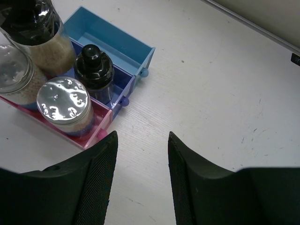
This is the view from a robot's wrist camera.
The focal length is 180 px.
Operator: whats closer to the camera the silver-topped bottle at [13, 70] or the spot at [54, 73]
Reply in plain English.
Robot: Going with the silver-topped bottle at [13, 70].
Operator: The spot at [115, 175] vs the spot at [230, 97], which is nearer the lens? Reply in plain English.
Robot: The spot at [115, 175] is nearer.
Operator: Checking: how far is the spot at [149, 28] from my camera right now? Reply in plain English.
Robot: Somewhere near 17.9 inches.
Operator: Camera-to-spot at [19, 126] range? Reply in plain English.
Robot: Depth: 13.3 inches.
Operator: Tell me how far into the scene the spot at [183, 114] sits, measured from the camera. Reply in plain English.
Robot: Around 15.9 inches.
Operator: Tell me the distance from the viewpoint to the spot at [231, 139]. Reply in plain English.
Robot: 16.1 inches, roughly.
